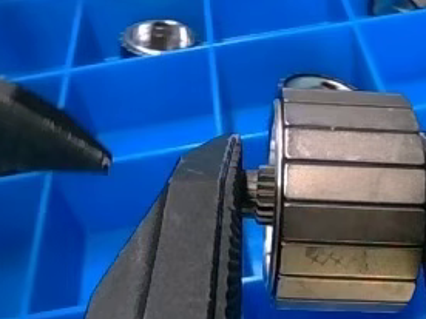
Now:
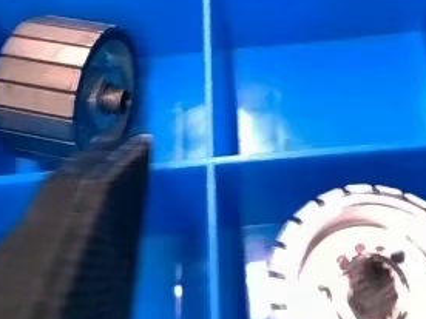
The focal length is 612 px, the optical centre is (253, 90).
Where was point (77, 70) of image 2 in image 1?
hidden
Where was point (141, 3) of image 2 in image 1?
hidden
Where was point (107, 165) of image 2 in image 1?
on the gripper
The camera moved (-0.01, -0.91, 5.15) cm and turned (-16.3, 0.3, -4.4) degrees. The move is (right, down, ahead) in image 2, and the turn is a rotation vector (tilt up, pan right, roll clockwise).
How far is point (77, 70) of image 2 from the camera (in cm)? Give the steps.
Match in image 1: hidden, so can't triangulate
Estimated depth ≈ 12.3 cm
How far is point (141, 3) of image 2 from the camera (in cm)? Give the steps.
Match in image 1: hidden, so can't triangulate
Estimated depth ≈ 14.3 cm
